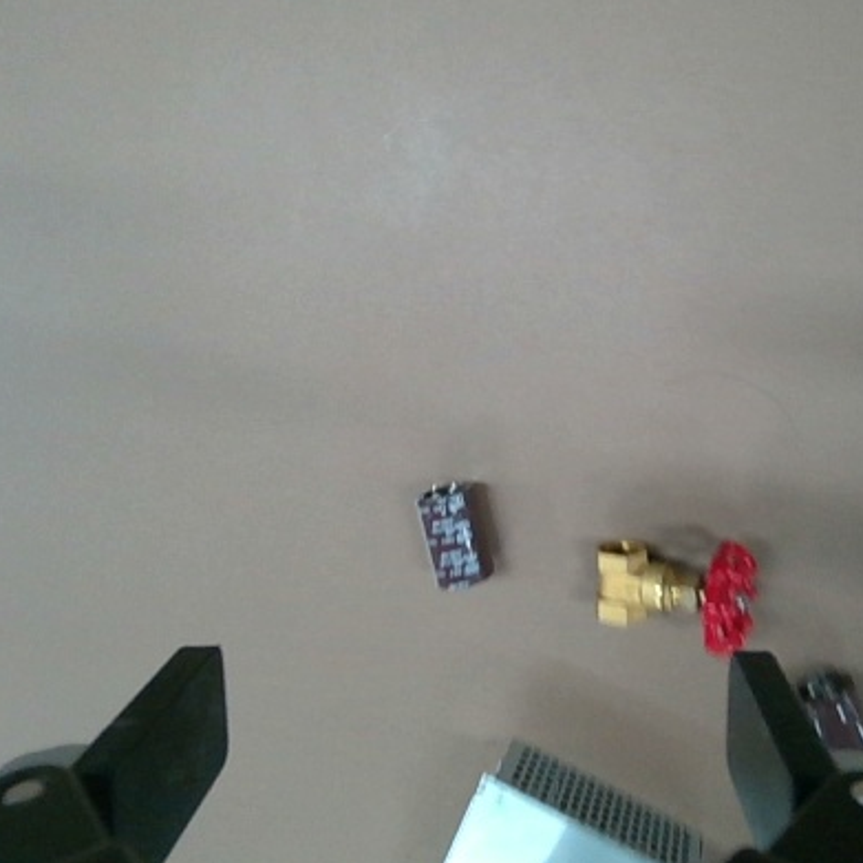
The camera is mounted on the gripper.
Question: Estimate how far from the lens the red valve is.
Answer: 37.3 cm

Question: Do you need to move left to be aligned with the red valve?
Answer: Nope

